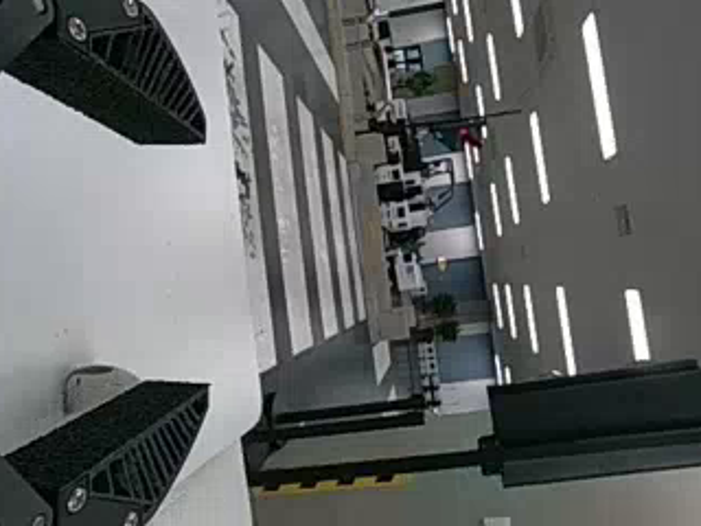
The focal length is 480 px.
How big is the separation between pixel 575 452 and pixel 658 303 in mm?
2650

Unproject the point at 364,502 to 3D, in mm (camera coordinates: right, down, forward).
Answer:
(73, 1176, 2327)

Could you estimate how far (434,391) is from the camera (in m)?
14.668

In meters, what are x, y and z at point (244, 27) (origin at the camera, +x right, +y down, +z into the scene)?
(-0.708, -1.582, 3.218)

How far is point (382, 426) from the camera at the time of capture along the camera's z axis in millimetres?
2334

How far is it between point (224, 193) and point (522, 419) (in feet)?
4.248

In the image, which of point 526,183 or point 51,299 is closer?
point 51,299

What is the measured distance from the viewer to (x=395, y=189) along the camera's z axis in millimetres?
9526

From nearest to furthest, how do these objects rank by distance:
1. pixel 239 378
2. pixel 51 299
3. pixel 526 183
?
pixel 51 299, pixel 239 378, pixel 526 183

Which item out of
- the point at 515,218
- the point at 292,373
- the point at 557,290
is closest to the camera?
the point at 292,373

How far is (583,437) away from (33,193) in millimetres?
1623

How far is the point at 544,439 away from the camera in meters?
1.516

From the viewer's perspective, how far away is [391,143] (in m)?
9.296

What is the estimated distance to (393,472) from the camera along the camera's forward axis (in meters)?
1.539

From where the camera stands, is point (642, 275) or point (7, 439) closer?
point (7, 439)

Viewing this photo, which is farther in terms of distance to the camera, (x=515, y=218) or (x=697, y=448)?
(x=515, y=218)

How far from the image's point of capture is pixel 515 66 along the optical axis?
704.0 centimetres

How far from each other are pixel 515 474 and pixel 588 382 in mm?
397

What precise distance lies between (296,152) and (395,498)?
2.837 meters

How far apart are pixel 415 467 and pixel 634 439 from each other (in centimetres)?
68.0

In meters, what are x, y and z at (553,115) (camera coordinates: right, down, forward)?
(2.446, -1.787, 5.570)

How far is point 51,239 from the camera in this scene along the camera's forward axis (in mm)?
389

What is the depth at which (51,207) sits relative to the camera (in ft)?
1.292
